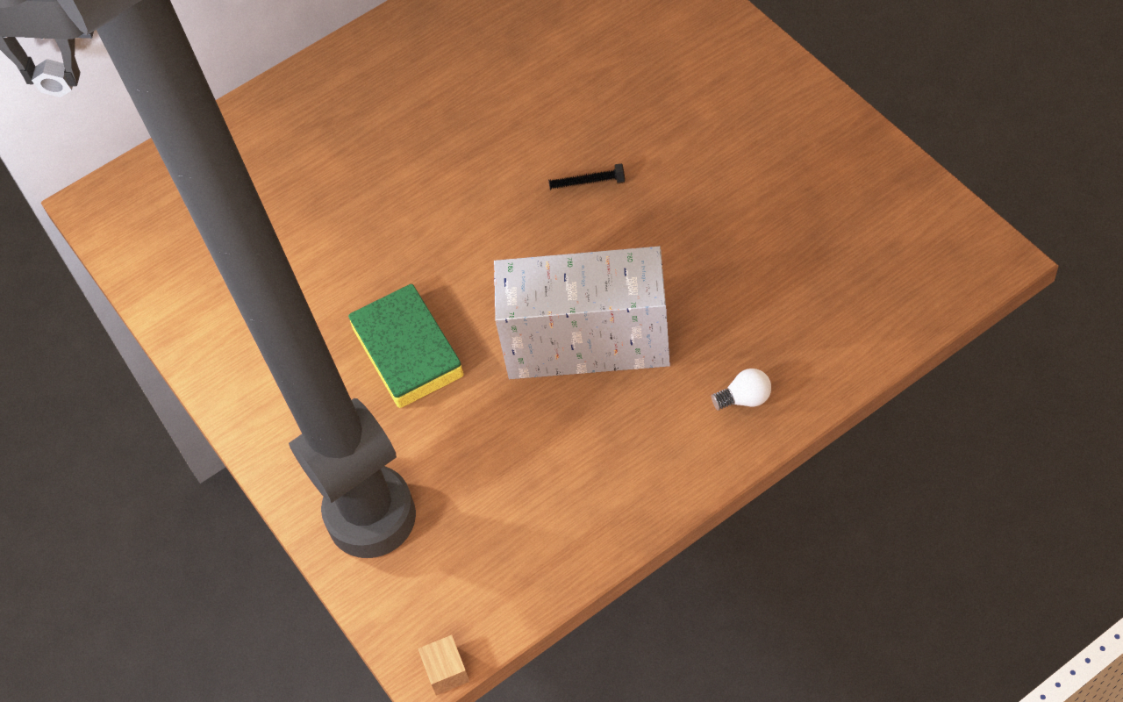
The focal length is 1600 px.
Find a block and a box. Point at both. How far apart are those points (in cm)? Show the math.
Block: pixel (443, 665), depth ≈ 135.4 cm
Box: pixel (582, 312), depth ≈ 143.9 cm
Gap across the image ≈ 32.2 cm
Depth gap = 143.9 − 135.4 = 8.5 cm
Distance = √(gap across the image² + depth gap²) = √(32.2² + 8.5²) = 33.3 cm
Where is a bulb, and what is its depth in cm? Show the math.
Location: (744, 390)
Opposite edges: (718, 391), (770, 385)
Apparent span = √((770 − 718)² + (391 − 385)²) = 52 px
Real span ≈ 4.7 cm
Distance = focal length × real span / apparent span = 1600 × 4.7 / 52 = 144.6 cm
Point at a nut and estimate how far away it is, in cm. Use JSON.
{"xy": [51, 78], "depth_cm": 150.6}
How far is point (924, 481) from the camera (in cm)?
213.5
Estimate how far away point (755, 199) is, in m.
1.617
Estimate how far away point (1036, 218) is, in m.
2.343
